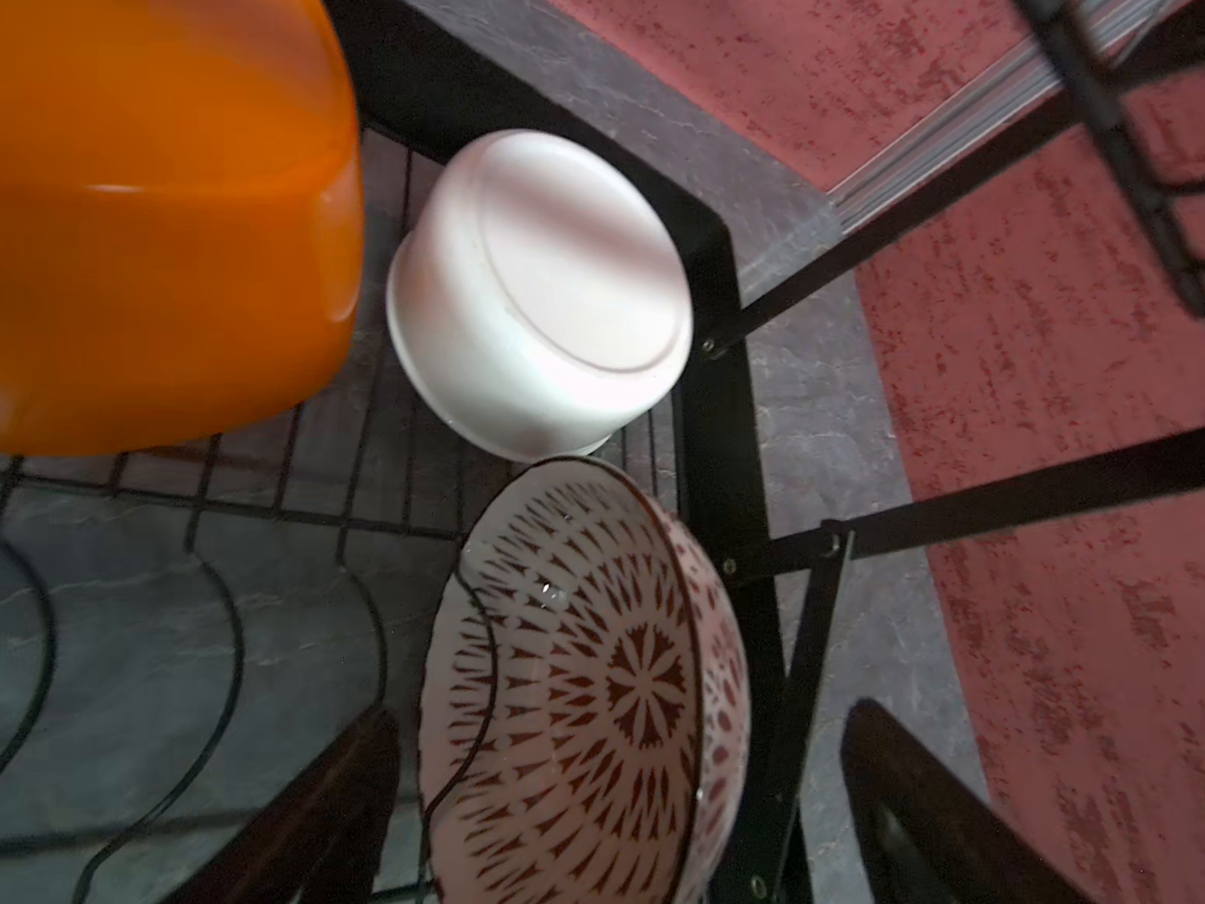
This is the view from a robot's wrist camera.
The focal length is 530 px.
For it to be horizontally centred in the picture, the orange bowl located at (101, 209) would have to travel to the right.
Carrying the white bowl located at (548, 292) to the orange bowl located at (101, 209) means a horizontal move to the left in the frame.
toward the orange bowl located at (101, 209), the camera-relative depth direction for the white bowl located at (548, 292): closer
